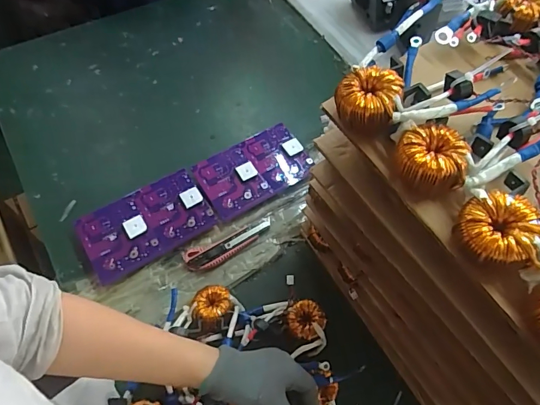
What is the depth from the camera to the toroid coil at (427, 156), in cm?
34.6
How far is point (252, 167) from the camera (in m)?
0.71
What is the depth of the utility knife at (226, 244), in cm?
66.5
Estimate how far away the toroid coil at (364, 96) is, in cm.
37.2
